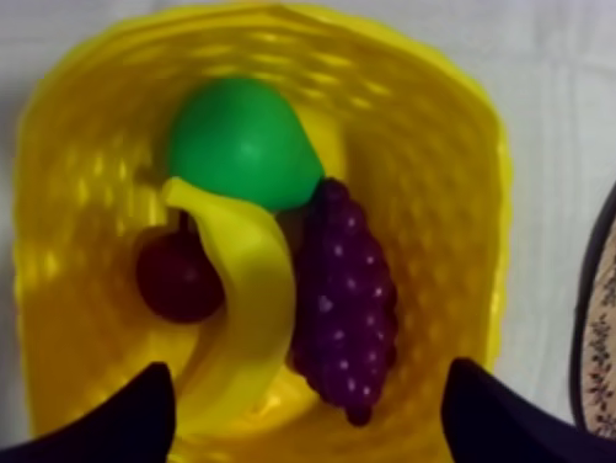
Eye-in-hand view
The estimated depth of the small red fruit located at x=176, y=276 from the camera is 9.1 in.
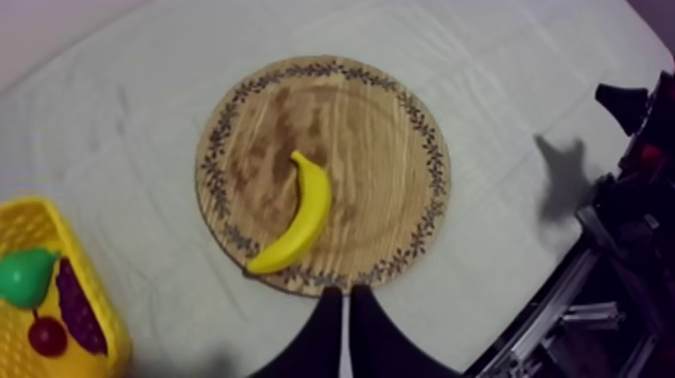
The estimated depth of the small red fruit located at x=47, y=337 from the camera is 13.3 in.
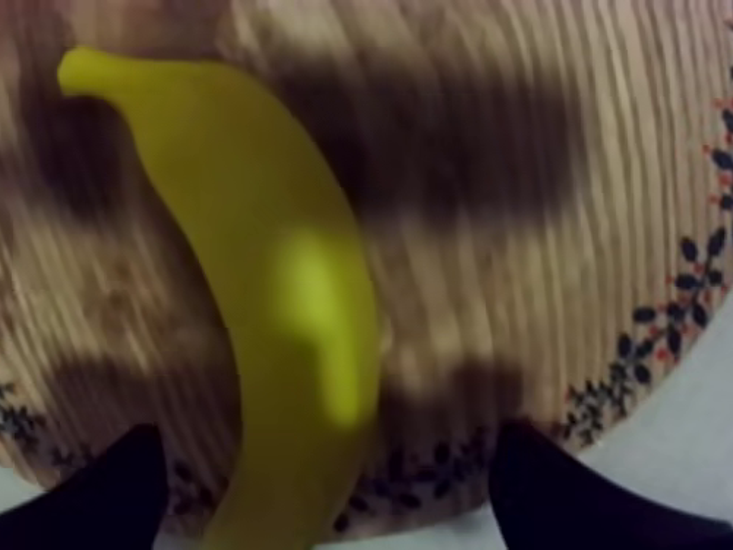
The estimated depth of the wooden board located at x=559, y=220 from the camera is 5.8 in.
